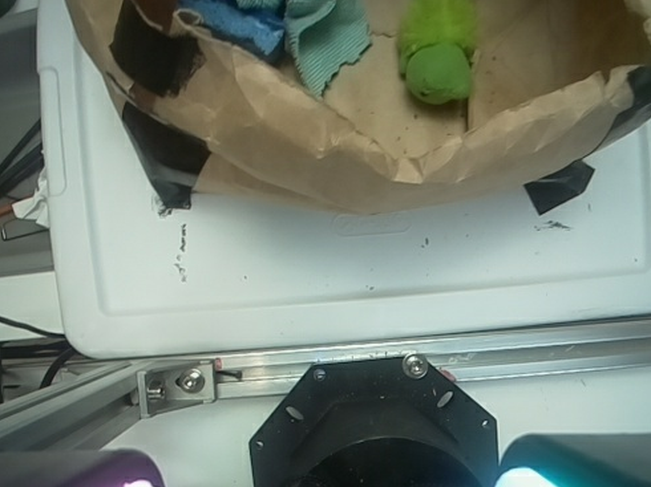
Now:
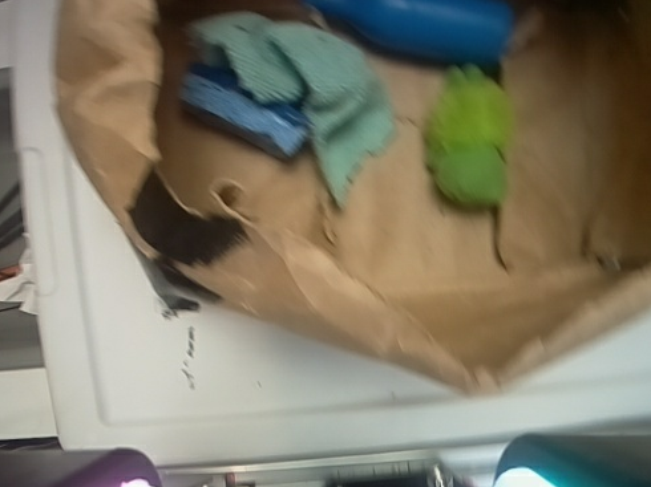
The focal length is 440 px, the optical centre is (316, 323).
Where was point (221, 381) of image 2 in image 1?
[210, 273]
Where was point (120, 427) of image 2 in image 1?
[118, 316]
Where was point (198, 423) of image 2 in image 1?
[189, 314]
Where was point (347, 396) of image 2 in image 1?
[327, 286]
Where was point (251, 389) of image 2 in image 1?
[238, 280]
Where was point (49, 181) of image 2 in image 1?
[64, 94]
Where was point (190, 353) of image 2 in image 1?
[182, 248]
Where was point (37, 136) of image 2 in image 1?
[55, 56]
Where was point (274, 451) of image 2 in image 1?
[258, 341]
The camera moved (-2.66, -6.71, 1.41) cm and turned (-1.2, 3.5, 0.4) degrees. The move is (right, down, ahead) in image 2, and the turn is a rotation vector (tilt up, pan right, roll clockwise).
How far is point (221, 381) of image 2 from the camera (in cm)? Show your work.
In image 1: (210, 273)
Lens distortion: small
Corrected for the turn = (210, 273) rotated by (1.2, -3.5, -0.4) degrees = (180, 264)
Disparity in y = 264 − 381 = -117 px
Pixels from centre = 264 − 323 = -59 px
Depth = (focal length × move down − pixels from centre × move ahead) ÷ disparity = (440 × (-6.71) − (-59) × 1.41) ÷ (-117) = (-2952.4 − (-83.19)) ÷ (-117) = -2869.21 ÷ (-117) = 24.5 cm
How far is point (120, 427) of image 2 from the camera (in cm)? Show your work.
In image 1: (118, 316)
Lens distortion: small
Corrected for the turn = (118, 316) rotated by (1.2, -3.5, -0.4) degrees = (85, 308)
Disparity in y = 308 − 427 = -119 px
Pixels from centre = 308 − 323 = -15 px
Depth = (focal length × move down − pixels from centre × move ahead) ÷ disparity = (440 × (-6.71) − (-15) × 1.41) ÷ (-119) = (-2952.4 − (-21.15)) ÷ (-119) = -2931.25 ÷ (-119) = 24.6 cm
